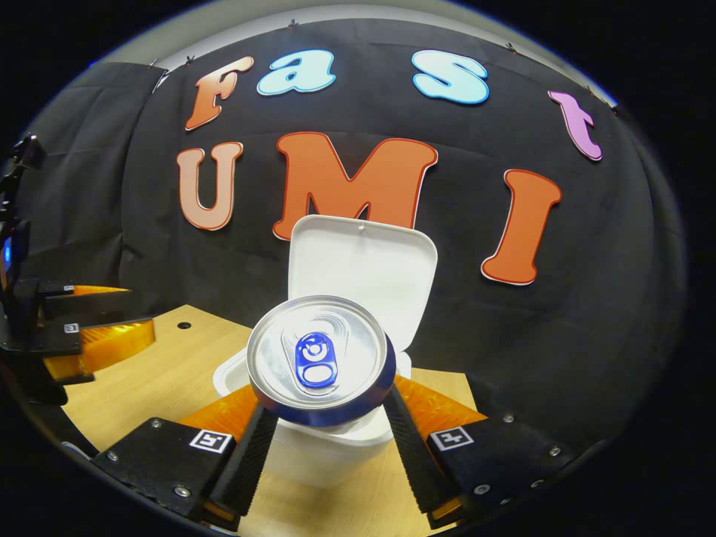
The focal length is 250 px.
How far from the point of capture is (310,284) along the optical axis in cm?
31.0

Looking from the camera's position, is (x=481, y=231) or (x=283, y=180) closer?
(x=481, y=231)

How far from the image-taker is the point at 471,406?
45.9 cm

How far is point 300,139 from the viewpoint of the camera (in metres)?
0.424

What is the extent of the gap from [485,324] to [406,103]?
56.7 cm

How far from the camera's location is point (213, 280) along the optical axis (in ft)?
2.115

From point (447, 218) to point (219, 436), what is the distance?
1.543 ft

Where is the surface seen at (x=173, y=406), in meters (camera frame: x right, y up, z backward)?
(-0.371, -0.329, -0.297)

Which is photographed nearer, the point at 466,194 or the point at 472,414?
the point at 472,414

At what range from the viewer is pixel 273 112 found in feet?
1.354

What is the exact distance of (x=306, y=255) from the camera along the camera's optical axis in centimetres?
29.7

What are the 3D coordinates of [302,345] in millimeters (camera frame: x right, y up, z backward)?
(-23, -38, -96)

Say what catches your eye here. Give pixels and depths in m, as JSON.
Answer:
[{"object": "pop can", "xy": [320, 361], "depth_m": 0.092}]

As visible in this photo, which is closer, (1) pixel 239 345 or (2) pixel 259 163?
(2) pixel 259 163

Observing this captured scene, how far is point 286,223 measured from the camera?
50.8cm

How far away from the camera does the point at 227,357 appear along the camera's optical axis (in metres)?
0.524

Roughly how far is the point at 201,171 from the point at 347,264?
1.851 ft

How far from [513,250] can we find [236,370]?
0.517 meters
